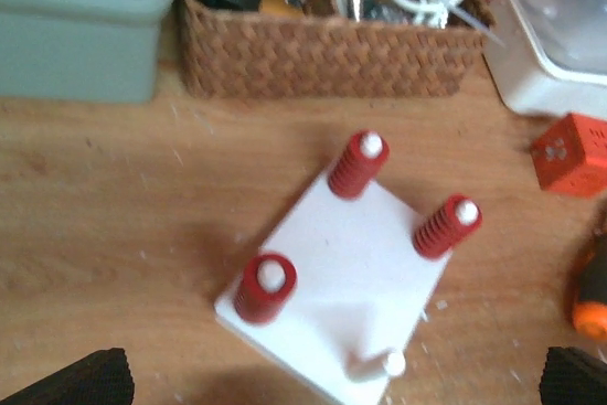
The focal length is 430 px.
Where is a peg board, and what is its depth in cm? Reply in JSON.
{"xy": [347, 267], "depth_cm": 31.0}
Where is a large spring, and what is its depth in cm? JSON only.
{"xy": [266, 287], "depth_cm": 22.9}
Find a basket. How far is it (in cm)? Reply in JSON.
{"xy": [325, 52], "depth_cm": 33.7}
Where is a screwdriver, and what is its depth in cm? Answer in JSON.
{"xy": [598, 278], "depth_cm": 35.9}
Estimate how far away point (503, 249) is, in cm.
38.3
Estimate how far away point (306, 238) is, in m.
0.311
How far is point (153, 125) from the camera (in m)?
0.332
